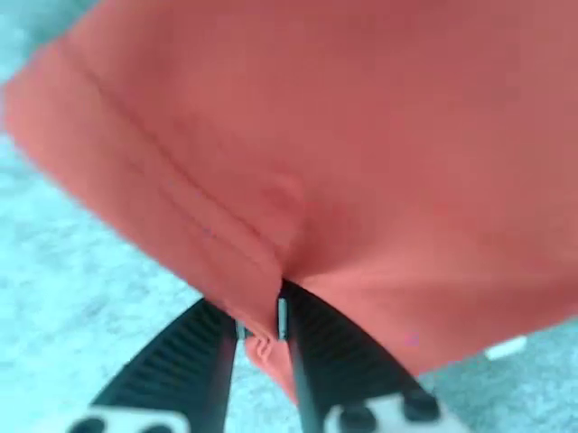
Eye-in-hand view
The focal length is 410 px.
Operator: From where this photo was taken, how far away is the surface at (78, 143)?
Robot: Roughly 4 in.
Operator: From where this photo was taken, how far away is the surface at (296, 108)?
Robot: Roughly 4 in.
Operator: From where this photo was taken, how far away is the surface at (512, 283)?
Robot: Roughly 5 in.
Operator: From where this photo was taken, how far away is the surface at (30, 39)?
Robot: Roughly 3 in.
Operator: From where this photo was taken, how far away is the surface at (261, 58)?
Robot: Roughly 4 in.
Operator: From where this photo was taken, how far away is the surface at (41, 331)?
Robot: Roughly 5 in.
